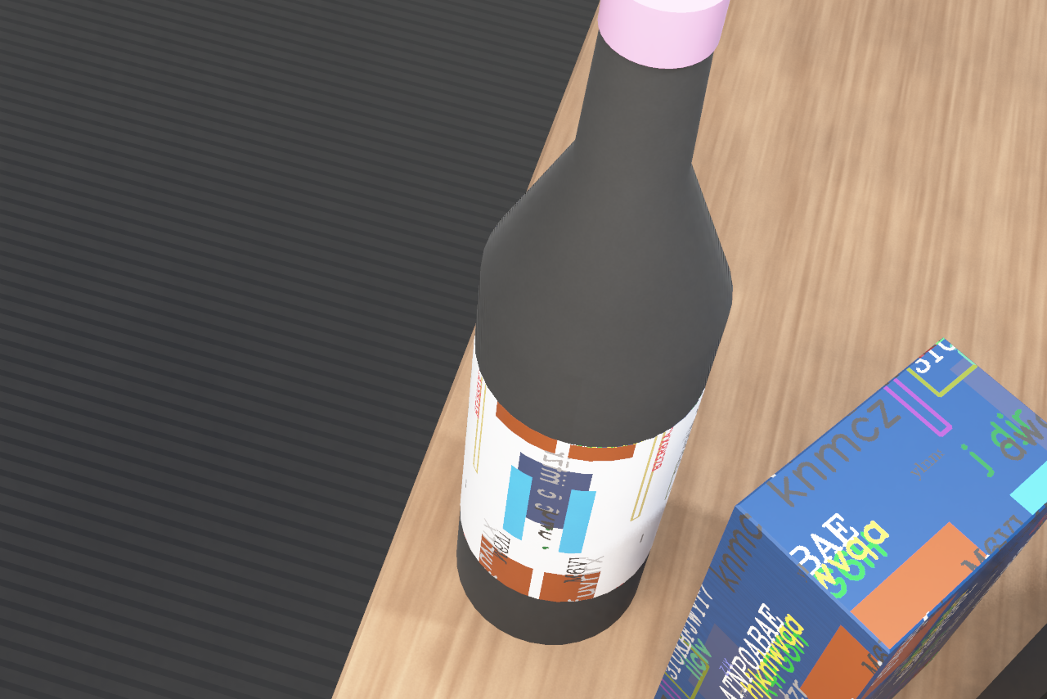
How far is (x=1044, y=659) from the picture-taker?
443 mm

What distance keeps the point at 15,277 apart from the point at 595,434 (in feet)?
4.141

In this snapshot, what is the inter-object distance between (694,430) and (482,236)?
3.379 feet

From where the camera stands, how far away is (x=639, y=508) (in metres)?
0.463

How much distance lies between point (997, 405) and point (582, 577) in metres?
0.155

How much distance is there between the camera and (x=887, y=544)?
15.73 inches

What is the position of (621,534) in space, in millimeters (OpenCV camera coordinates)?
(34, 64, 474)

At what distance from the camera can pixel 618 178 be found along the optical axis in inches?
13.99

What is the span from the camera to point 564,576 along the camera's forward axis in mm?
492

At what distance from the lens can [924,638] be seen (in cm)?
43.5

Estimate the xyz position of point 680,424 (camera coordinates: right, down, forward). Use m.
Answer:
(0.049, 0.023, 0.430)

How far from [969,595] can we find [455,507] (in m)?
0.216

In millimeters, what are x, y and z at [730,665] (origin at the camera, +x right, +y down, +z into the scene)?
(70, 106, 461)

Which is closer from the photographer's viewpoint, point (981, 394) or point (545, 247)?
point (545, 247)

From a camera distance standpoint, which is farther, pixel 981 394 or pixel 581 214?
pixel 981 394

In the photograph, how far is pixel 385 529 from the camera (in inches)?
54.46

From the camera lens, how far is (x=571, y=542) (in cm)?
47.0

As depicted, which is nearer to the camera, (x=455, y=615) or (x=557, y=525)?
(x=557, y=525)

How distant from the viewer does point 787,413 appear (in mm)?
614

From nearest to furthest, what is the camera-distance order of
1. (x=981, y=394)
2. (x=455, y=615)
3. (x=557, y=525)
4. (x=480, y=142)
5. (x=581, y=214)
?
(x=581, y=214)
(x=981, y=394)
(x=557, y=525)
(x=455, y=615)
(x=480, y=142)

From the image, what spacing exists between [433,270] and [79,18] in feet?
1.989

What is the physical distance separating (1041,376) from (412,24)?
131.3cm

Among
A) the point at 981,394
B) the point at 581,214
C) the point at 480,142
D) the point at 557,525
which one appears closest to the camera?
the point at 581,214
